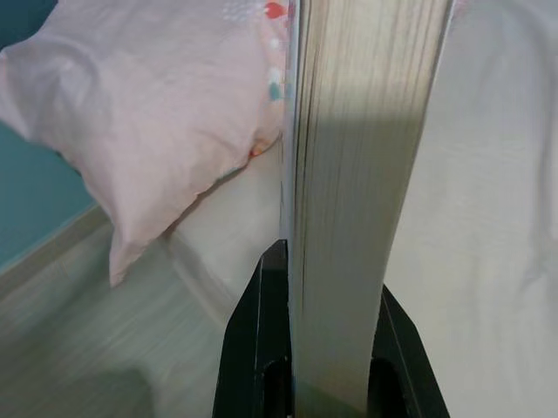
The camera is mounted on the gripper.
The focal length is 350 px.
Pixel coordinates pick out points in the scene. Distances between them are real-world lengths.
Length of the straight line joining the point at (519,35) and the point at (103,164)? Answer: Roughly 55.4 cm
Report the depth value at the point at (103,164). Answer: Roughly 34.0 cm
Looking at this photo, is the point at (150,151) or the point at (84,382) farther from where the picture was taken? Answer: The point at (84,382)
